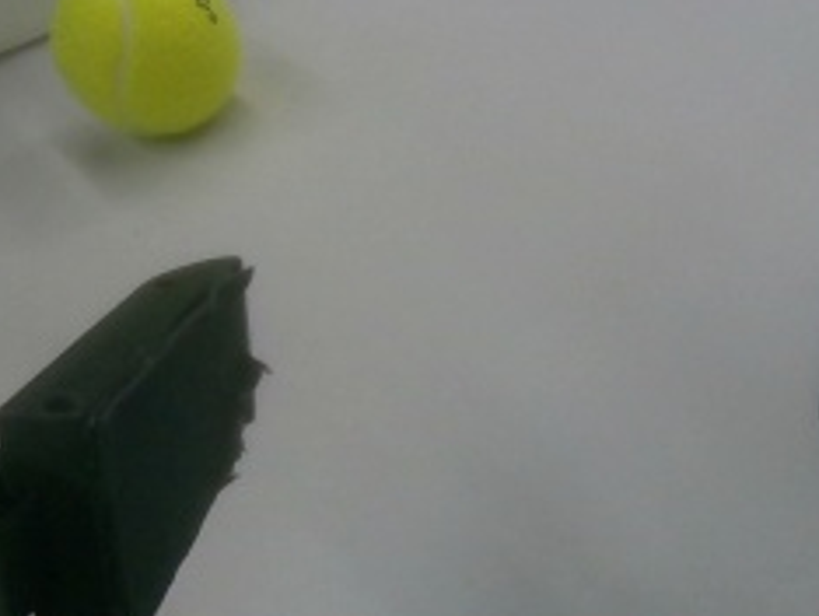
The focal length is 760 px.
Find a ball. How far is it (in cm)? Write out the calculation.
Location: (148, 43)
Opposite edges: (50, 43), (239, 43)
Size in the image = 239 − 50 = 189 px
Real size ≈ 6.5 cm
Distance = focal length × real size ÷ size in the image = 760 × 6.5 ÷ 189 = 26.1 cm
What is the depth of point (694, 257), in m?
0.237
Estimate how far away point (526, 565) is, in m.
0.173
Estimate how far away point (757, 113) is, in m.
0.288
